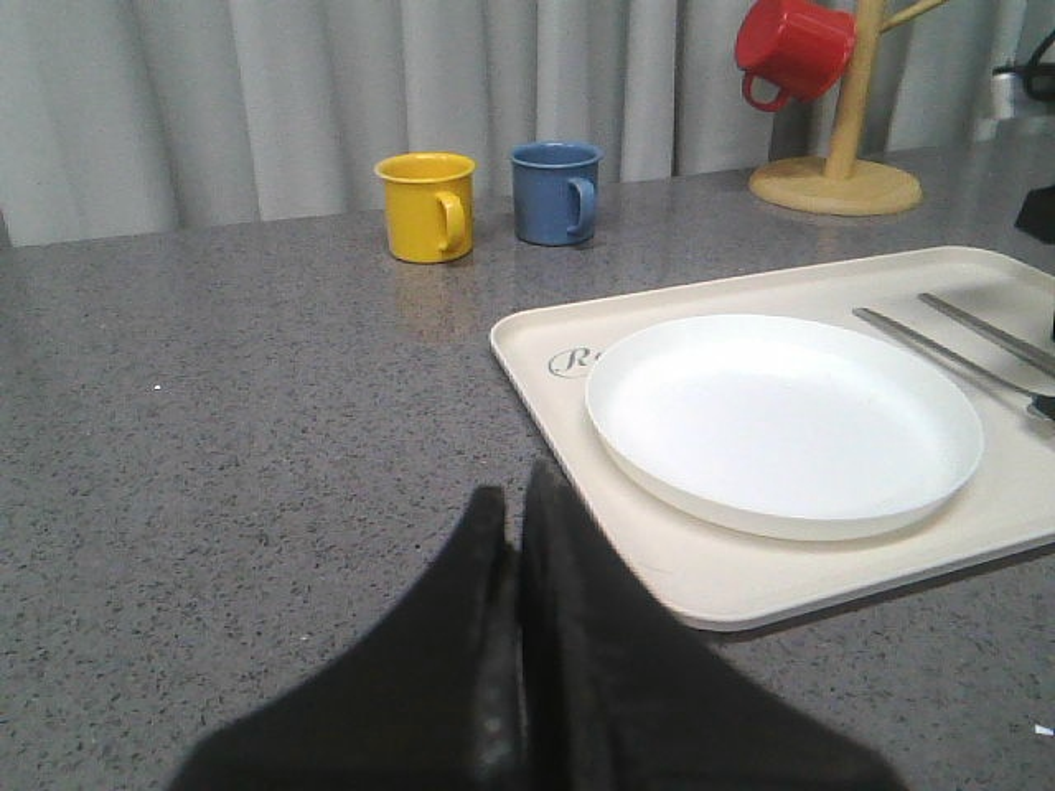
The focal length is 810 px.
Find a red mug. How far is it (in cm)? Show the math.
Position in the image: (793, 42)
Edge pixels: (736, 56), (849, 56)
Size in pixels = 849 − 736 = 113 px
Actual size ≈ 9.0 cm
Distance = focal length × actual size ÷ size in pixels = 810 × 9.0 ÷ 113 = 64.5 cm
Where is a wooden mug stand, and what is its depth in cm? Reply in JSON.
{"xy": [848, 185], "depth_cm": 74.3}
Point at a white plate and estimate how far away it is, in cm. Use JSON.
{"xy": [775, 427], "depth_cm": 40.7}
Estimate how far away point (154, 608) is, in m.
0.31
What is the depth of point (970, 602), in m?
0.31
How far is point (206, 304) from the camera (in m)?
0.57
